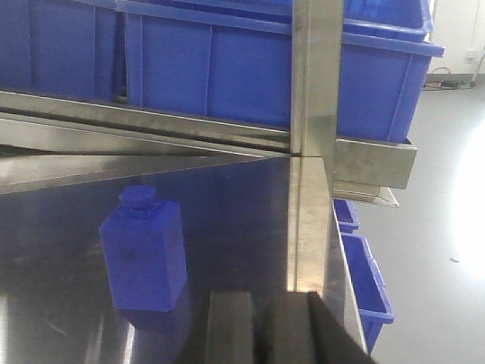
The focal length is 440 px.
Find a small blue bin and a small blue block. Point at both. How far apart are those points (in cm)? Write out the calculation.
Small blue bin: at (196, 62), depth ≈ 65.4 cm
Small blue block: at (142, 233), depth ≈ 29.4 cm
Difference in the image plane ≈ 22.4 cm
Depth difference = 65.4 - 29.4 = 36.0 cm
Total distance = √(difference in the image plane² + depth difference²) = √(22.4² + 36.0²) = 42.4 cm
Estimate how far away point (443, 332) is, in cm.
136.6
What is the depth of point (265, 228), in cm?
44.0
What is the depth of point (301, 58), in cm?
57.2
